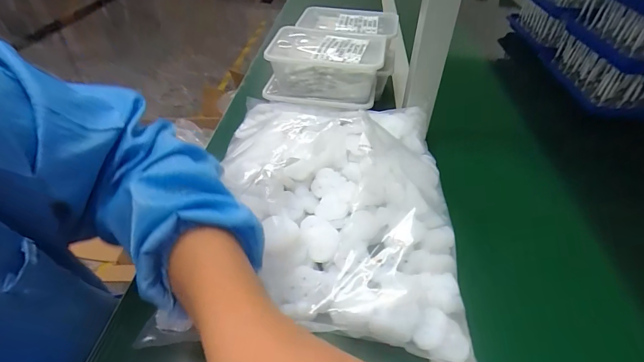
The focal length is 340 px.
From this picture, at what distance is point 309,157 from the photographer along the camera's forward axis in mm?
411

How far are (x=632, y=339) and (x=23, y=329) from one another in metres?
0.845

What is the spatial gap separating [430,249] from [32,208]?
33.3 cm

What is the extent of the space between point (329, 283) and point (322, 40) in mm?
360

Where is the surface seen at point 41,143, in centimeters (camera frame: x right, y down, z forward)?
(-18.4, -2.5, 22.5)

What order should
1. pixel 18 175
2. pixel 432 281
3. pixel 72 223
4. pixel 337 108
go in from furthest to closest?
pixel 337 108 → pixel 432 281 → pixel 72 223 → pixel 18 175

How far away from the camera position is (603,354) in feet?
2.001

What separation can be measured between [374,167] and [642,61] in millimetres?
517

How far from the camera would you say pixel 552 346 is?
2.112 feet

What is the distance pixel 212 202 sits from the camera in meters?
0.253

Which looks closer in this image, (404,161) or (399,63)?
(404,161)

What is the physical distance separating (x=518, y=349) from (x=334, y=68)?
627 mm

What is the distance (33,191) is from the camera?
0.222 metres

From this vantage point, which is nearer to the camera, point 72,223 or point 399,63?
point 72,223

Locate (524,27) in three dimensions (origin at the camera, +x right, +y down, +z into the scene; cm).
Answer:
(53.9, -40.9, 91.9)

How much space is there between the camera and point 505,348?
66.9 cm

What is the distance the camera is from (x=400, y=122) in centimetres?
47.5

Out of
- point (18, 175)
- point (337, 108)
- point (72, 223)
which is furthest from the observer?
point (337, 108)

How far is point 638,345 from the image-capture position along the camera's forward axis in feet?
1.948

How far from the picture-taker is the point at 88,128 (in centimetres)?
25.3

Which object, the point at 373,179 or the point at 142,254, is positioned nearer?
the point at 142,254

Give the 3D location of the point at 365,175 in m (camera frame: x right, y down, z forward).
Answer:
(0.053, -0.007, 0.424)

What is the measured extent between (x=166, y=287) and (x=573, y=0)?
936mm
